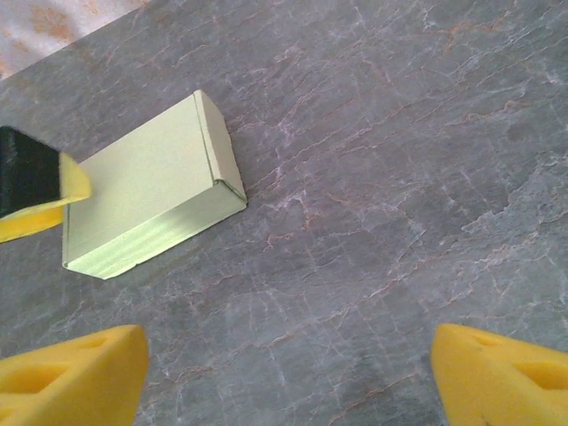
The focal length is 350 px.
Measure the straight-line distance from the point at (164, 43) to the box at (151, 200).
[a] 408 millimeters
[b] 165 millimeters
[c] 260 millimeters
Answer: [c] 260 millimeters
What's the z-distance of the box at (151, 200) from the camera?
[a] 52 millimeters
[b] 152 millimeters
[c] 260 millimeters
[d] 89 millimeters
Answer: [c] 260 millimeters
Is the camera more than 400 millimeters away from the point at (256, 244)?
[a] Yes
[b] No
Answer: [b] No
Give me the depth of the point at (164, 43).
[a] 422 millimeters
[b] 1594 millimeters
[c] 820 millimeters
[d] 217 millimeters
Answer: [a] 422 millimeters
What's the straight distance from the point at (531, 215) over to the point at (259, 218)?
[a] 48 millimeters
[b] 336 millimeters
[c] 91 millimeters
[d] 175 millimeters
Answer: [d] 175 millimeters
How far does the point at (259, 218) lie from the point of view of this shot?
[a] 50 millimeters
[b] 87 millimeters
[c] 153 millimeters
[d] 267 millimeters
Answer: [d] 267 millimeters
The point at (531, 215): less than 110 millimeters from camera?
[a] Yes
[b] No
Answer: [b] No
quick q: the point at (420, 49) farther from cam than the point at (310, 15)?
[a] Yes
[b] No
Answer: [b] No
